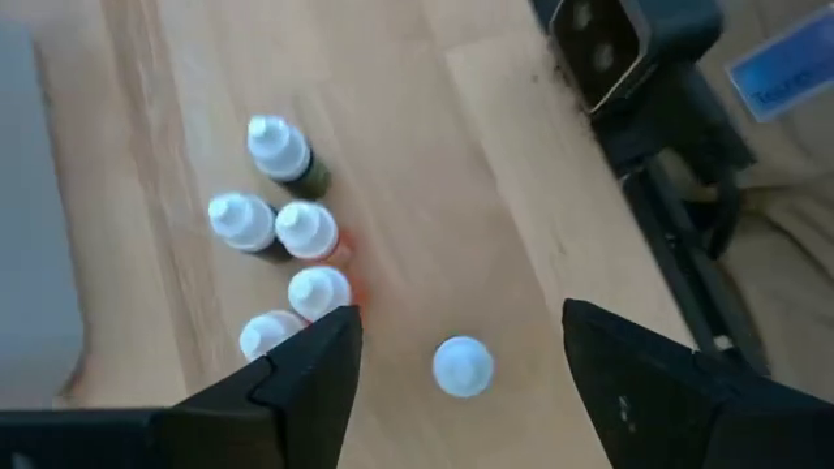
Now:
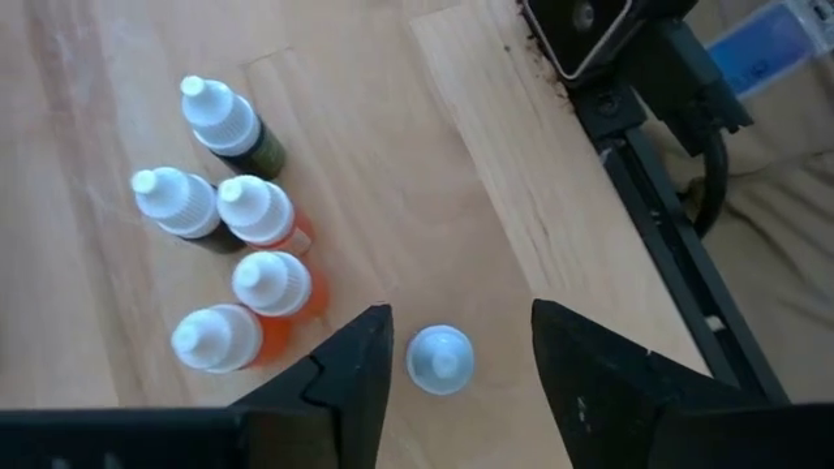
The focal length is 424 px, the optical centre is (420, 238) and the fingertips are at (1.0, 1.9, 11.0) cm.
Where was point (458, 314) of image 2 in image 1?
[482, 325]
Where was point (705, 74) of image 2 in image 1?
[713, 116]
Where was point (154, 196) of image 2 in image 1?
[224, 219]
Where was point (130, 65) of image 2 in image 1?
[198, 92]
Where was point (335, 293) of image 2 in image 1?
[372, 302]
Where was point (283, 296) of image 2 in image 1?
[329, 306]
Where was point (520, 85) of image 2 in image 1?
[545, 113]
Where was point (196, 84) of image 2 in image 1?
[260, 125]
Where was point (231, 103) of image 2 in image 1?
[287, 138]
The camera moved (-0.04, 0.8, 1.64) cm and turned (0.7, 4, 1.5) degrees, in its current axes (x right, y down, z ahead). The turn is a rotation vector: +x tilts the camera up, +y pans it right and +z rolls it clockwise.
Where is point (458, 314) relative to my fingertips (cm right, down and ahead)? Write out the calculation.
Match in image 1: (482, 325)
Lens distortion: small
Corrected for the turn = (482, 325) rotated by (-0.7, -4, -1.5) degrees = (454, 328)
Shift in y = 328 - 314 = 14 px
Pixels from centre = 328 - 238 = 90 px
Depth = (focal length × move down - pixels from centre × move ahead) / shift = (424 × 0.8 - 90 × 1.64) / 14 = (339.2 - 147.6) / 14 = 191.6 / 14 = 13.7 cm
Right of the camera = (x - centre x) × depth / focal length = (458 - 420) × 13.7 / 424 = 1.2 cm
Down from the camera = (y - centre y) × depth / focal length = (314 - 238) × 13.7 / 424 = 2.5 cm
Offset = (right, down, depth) - fingertips = (1.2, 2.5, 13.7) - (1.0, 1.9, 11.0) = (0.2, 0.6, 2.7) cm
Between the fingers? no
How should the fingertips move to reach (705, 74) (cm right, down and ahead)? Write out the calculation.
Match in image 1: (713, 116)
Lens distortion: small
Corrected for the turn = (713, 116) rotated by (-0.7, -4, -1.5) degrees = (667, 120)
Shift in y = 120 - 74 = 46 px
Pixels from centre = 120 - 238 = -118 px
Depth = (focal length × move down - pixels from centre × move ahead) / shift = (424 × 0.8 - (-118) × 1.64) / 46 = (339.2 - (-193.52)) / 46 = 532.72 / 46 = 11.6 cm
Right of the camera ≈ 7.9 cm
Down from the camera ≈ -4.6 cm
Offset = (right, down, depth) - fingertips = (7.9, -4.6, 11.6) - (1.0, 1.9, 11.0) = (6.9, -6.5, 0.6) cm
Between the fingers? no
